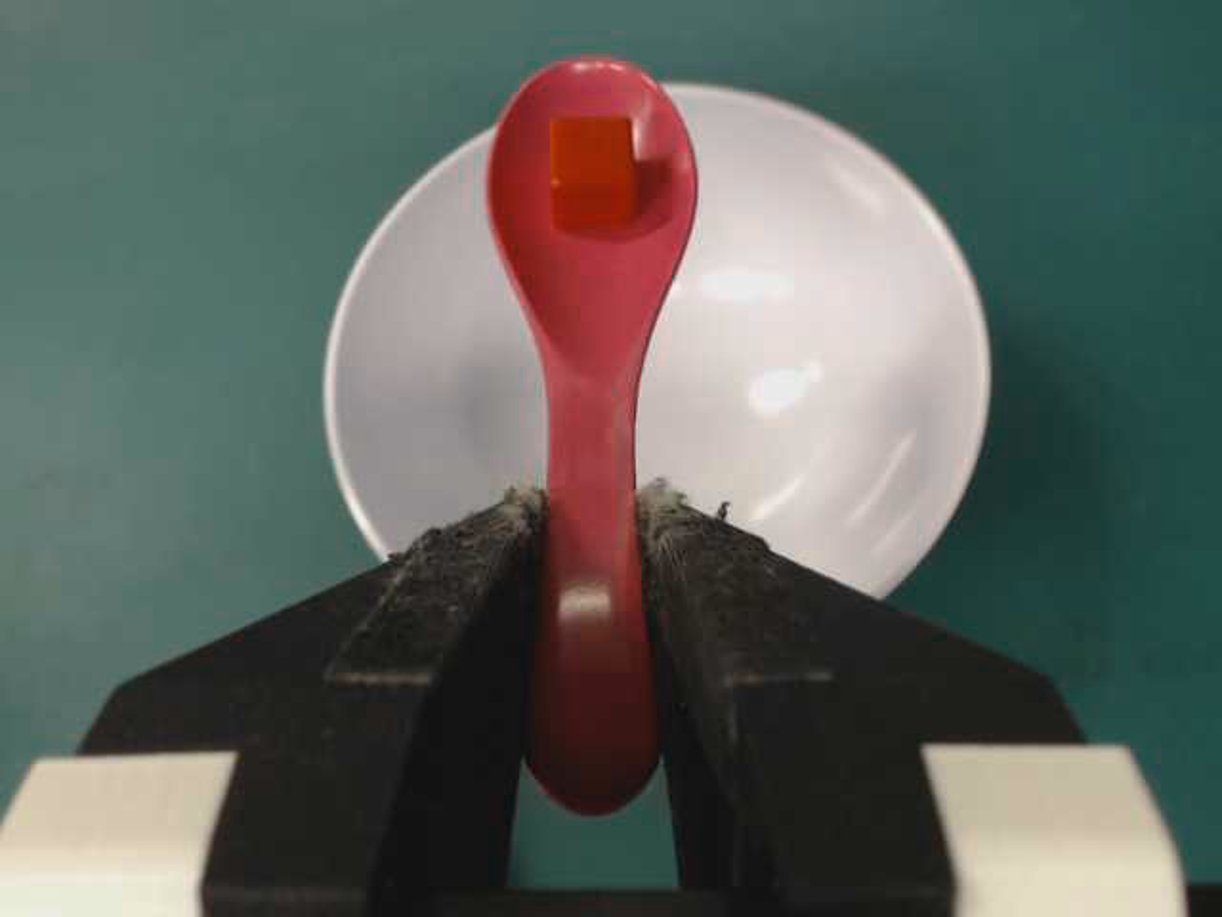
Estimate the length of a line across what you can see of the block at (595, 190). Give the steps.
True size ≈ 1.5 cm
Edge pixels: (595, 117), (595, 232)
Size in the image = 232 − 117 = 115 px
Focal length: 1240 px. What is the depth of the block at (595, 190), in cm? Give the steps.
Distance from the camera = focal length × true size / size in the image = 1240 × 1.5 / 115 = 16.2 cm
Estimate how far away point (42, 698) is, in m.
0.333
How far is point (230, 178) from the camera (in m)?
0.396
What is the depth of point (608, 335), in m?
0.168
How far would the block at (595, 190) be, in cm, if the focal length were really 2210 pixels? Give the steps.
Distance from the camera = focal length × true size / size in the image = 2210 × 1.5 / 115 = 28.8 cm
